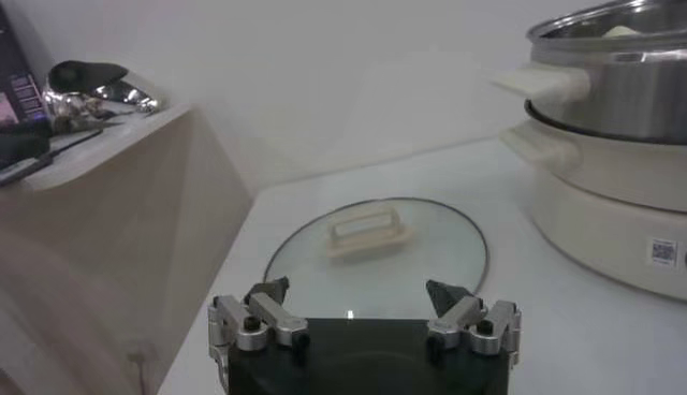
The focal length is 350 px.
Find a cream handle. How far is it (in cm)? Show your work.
Position in the image: (542, 83)
Opposite edges: (499, 76), (589, 89)
Span in pixels = √((589 - 499)² + (89 - 76)²) = 91 px
Actual span ≈ 7.9 cm
Distance = focal length × actual span / span in pixels = 350 × 7.9 / 91 = 30.4 cm
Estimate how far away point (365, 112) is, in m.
0.677
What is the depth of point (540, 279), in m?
0.359
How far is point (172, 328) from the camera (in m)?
0.970
